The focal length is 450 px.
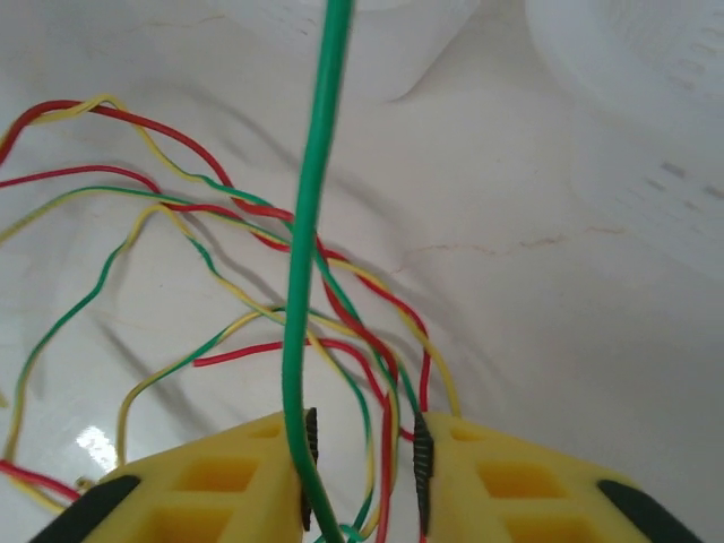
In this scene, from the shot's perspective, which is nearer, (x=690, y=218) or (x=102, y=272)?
(x=690, y=218)

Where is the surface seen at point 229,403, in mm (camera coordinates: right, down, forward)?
(-52, 53, 178)

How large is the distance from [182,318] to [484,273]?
0.128 meters

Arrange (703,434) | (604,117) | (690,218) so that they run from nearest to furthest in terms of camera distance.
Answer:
(604,117)
(690,218)
(703,434)

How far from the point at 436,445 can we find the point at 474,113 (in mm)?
162

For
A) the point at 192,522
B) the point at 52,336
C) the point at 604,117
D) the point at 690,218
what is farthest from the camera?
the point at 52,336

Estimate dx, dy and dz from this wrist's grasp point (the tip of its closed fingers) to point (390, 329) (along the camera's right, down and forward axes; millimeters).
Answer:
(11, -10, 84)

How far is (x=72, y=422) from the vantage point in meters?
0.182

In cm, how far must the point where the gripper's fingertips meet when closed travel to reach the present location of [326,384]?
8.4

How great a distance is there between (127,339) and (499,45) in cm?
21.2

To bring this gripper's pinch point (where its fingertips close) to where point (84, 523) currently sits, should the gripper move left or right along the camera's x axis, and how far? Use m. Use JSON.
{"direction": "left", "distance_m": 0.036}

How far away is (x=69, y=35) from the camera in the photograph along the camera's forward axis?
23.4 cm

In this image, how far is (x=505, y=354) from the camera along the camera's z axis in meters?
0.171

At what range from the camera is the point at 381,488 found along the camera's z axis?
0.158 meters

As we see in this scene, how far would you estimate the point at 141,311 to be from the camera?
191mm

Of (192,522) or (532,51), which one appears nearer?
(192,522)

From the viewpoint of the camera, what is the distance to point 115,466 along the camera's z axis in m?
0.175

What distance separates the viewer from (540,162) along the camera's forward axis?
0.188 meters

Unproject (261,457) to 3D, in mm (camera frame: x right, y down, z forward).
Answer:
(-16, 30, 71)

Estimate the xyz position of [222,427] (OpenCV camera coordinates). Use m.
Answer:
(-0.055, 0.062, 0.176)

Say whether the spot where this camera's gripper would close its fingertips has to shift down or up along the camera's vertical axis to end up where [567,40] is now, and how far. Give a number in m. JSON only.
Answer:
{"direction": "up", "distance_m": 0.078}

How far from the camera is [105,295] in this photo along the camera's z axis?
19.5 cm

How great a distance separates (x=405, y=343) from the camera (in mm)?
176

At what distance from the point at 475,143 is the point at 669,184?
91 mm

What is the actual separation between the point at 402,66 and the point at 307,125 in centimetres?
5.7

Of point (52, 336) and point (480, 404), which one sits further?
point (52, 336)

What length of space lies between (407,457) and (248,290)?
3.65 inches
